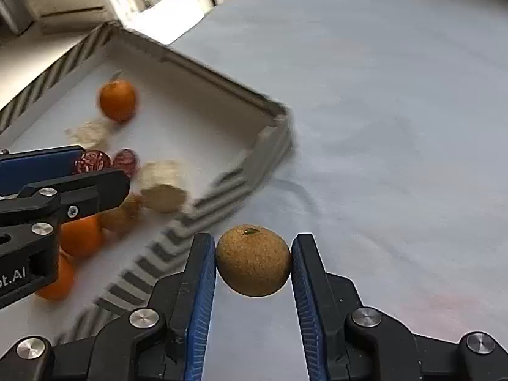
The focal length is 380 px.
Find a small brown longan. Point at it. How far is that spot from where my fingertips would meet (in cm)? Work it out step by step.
Where the fingertips would meet: pixel (249, 253), depth ~ 12.9 cm
Small brown longan: pixel (254, 261), depth ~ 11.1 cm
Ahead = object depth - fingertip depth = 11.1 - 12.9 = -1.8 cm
Right of the fingertips ~ 0.1 cm
Down from the fingertips ~ -0.3 cm
Straight-line distance = sqrt(ahead**2 + right**2 + down**2) = sqrt((-1.8)**2 + 0.1**2 + (-0.3)**2) = 1.8 cm
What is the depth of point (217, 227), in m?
0.213
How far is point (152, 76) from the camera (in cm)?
30.5
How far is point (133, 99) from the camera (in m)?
0.275
